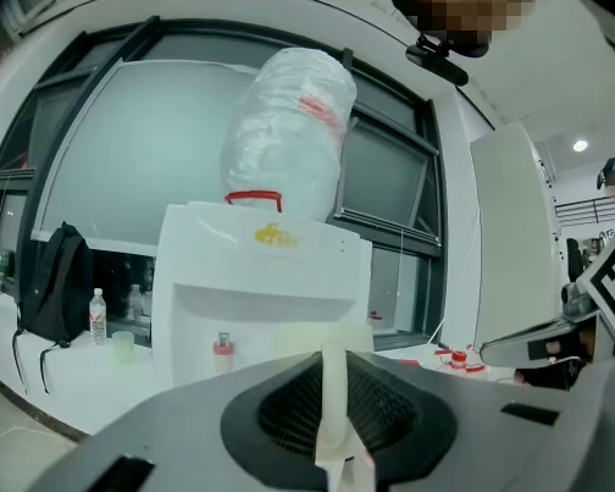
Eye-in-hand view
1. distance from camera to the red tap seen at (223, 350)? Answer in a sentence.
The range from the camera to the red tap seen at (223, 350) is 7.0 in.
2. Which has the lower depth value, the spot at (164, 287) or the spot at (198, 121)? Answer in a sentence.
Of the spot at (164, 287) and the spot at (198, 121), the lower depth value goes to the spot at (164, 287).
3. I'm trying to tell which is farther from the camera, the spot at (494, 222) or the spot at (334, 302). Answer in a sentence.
Ranking the spot at (494, 222) and the spot at (334, 302) by depth, the farther comes out as the spot at (494, 222).
